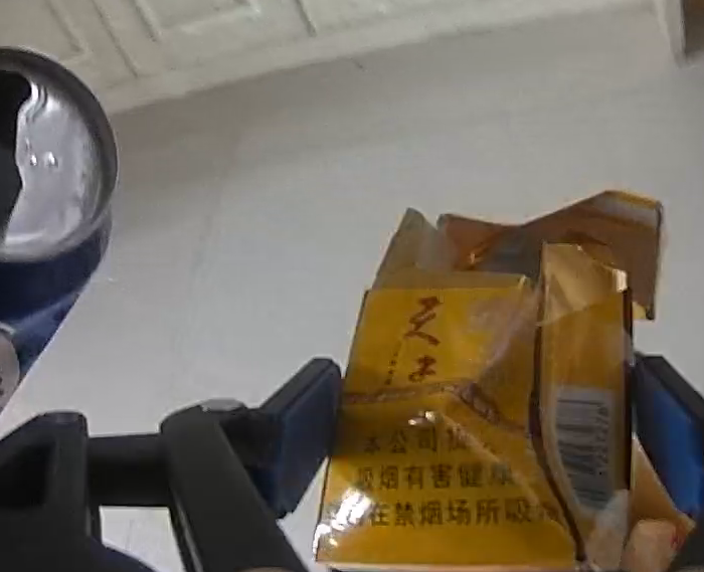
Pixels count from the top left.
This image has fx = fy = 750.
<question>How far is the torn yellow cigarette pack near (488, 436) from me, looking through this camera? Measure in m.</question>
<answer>0.114m</answer>
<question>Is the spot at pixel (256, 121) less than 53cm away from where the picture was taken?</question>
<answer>no</answer>
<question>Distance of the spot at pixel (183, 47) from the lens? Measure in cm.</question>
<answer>120.3cm</answer>
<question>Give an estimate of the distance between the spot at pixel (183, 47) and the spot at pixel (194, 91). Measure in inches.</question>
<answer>3.9in</answer>
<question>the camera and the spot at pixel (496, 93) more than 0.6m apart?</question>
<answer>yes</answer>
